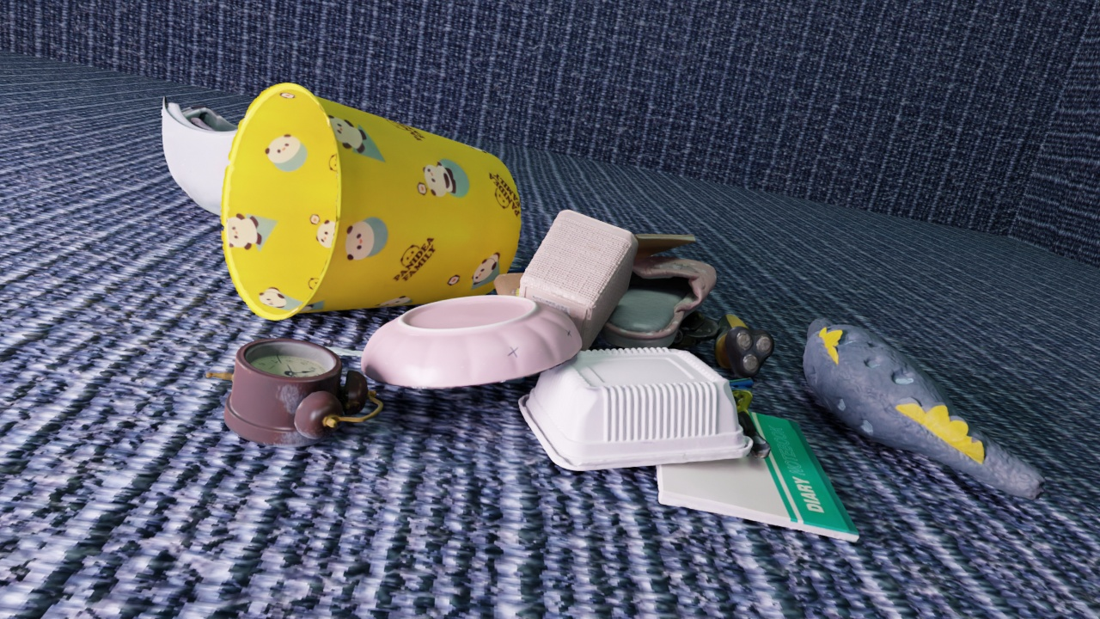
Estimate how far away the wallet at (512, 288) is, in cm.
84.6
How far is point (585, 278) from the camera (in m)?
0.749
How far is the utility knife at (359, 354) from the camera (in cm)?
73.4
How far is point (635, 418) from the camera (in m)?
0.636
